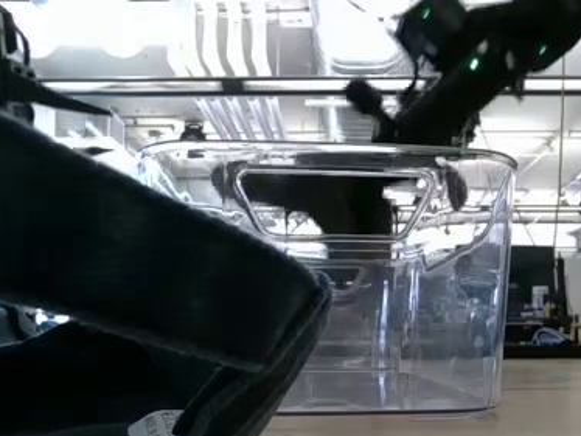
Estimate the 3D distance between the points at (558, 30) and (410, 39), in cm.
15.7
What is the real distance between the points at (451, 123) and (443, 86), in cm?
4.1
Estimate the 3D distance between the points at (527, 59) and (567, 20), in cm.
5.0
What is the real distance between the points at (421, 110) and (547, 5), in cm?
15.2
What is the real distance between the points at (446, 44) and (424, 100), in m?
0.06
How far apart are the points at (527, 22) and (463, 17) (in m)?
0.08
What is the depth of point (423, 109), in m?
0.54
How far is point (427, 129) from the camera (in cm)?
54.7
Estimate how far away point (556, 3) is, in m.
0.49
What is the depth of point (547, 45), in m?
0.51
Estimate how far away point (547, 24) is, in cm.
48.9
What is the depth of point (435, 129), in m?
0.55
